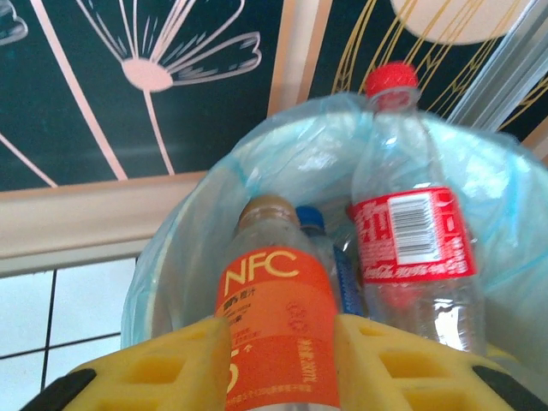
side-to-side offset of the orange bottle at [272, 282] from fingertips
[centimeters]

Left: 0.3 centimeters

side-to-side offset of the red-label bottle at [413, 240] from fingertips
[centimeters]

Right: 6.7 centimeters

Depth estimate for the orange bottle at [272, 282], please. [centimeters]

Approximately 14.3 centimeters

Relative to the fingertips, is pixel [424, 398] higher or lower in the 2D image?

Lower

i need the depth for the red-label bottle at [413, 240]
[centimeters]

Approximately 16.7 centimeters

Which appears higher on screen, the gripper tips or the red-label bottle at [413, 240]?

The red-label bottle at [413, 240]

